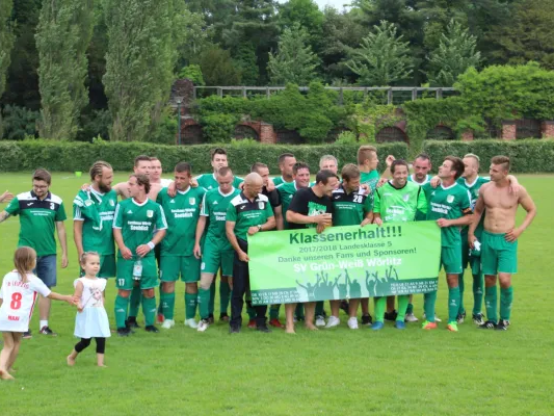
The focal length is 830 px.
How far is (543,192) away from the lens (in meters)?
32.3

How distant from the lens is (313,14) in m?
71.8

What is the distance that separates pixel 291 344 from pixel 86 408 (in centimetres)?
293

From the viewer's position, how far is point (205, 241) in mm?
10348

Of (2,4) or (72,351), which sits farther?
(2,4)

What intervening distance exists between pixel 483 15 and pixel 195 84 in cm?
2590

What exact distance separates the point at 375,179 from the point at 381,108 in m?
49.9

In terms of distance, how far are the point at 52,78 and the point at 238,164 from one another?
1411 centimetres

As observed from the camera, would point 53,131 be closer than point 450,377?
No

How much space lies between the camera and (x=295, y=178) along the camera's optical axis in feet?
34.8

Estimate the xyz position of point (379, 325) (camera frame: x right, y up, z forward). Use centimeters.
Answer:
(128, -145, 1026)

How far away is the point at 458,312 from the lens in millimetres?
10841

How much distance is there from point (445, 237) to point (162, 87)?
45.6 meters

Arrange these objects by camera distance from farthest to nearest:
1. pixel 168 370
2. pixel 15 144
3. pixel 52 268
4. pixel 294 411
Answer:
pixel 15 144 → pixel 52 268 → pixel 168 370 → pixel 294 411

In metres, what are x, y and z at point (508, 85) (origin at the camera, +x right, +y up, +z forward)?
(16.37, 8.62, 58.21)

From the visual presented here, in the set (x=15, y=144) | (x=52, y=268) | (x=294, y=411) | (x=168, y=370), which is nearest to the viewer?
(x=294, y=411)

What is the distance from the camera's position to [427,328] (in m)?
10.3

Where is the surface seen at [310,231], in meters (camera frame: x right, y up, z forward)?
(0.41, -0.29, 10.19)

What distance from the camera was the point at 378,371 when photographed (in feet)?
26.9

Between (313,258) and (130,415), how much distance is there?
12.7ft

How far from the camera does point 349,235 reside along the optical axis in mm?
10277

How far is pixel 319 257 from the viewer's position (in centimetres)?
1025

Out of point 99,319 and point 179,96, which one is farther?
point 179,96
